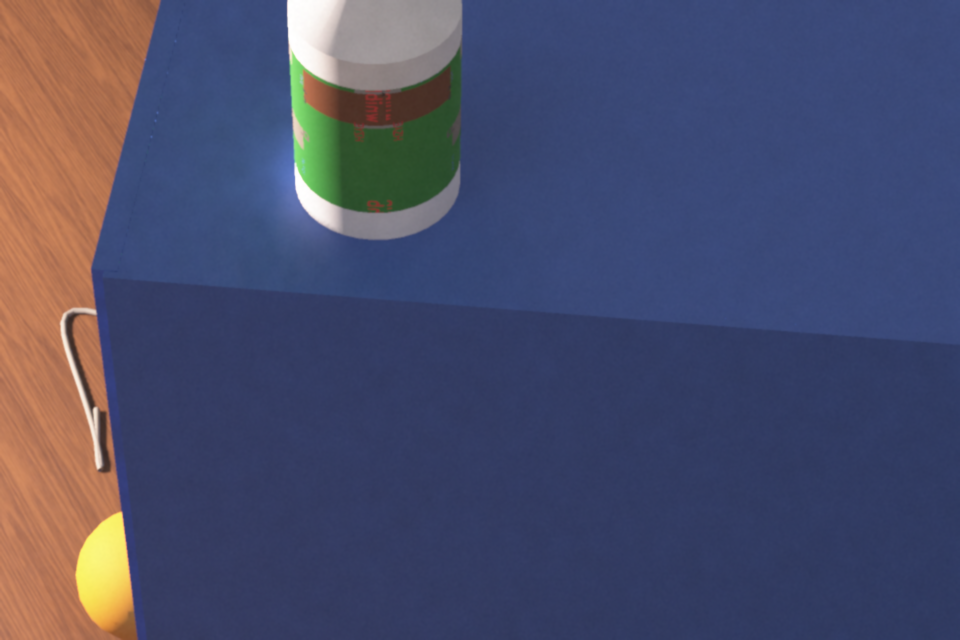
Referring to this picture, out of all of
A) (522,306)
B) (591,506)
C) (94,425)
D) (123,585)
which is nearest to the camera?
(522,306)

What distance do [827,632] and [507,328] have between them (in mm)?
229

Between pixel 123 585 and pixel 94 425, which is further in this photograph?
pixel 94 425

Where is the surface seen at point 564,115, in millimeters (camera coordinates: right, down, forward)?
(35, -85, 1163)

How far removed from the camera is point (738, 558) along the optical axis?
46.80 inches

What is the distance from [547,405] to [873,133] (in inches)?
7.00

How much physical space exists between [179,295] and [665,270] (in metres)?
0.191

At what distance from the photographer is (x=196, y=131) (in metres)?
1.154

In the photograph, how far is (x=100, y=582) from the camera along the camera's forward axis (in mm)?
1545

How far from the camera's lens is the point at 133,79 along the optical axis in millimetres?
1905

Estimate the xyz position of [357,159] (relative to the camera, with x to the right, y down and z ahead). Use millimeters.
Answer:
(-47, -62, 1081)

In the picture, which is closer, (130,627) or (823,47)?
(823,47)

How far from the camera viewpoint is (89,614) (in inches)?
61.59

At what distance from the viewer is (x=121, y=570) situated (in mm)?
1541

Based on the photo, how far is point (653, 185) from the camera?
1.136 m

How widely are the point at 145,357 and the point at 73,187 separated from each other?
0.724m

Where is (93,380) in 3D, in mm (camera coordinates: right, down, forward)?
(-237, 37, 1721)

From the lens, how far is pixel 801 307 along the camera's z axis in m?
1.092

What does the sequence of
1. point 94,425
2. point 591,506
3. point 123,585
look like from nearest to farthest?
point 591,506 → point 123,585 → point 94,425

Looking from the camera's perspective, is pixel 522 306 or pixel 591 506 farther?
pixel 591 506

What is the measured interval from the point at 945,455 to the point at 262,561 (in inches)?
11.85

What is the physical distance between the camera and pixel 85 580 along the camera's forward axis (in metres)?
1.554

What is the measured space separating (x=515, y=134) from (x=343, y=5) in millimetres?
136
